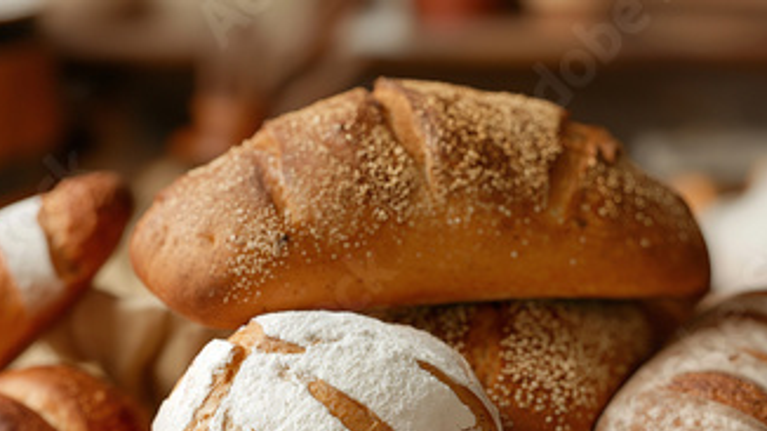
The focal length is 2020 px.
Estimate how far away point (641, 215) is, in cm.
95.3
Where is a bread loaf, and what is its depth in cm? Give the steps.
Position in the image: (412, 213)
Edges: (139, 222), (681, 203)
Apparent size = √((681 - 139)² + (222 - 203)²) = 542 px
Physical size ≈ 24.8 cm
Depth = focal length × physical size / apparent size = 2020 × 24.8 / 542 = 92.4 cm
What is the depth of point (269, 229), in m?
0.910
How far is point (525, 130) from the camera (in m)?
0.951
